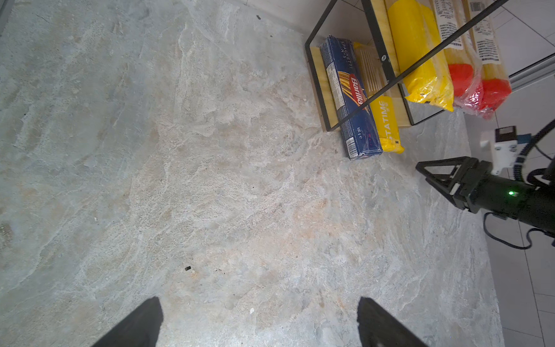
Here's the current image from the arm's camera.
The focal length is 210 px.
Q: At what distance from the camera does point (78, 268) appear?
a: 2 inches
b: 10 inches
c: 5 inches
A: b
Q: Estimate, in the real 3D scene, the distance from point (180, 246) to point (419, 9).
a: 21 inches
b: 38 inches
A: a
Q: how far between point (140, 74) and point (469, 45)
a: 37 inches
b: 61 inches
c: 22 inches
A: c
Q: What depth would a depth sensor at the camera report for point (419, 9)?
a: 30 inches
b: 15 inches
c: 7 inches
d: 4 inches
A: b
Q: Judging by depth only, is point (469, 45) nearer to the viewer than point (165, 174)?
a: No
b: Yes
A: a
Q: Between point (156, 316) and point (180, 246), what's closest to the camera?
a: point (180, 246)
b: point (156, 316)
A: b
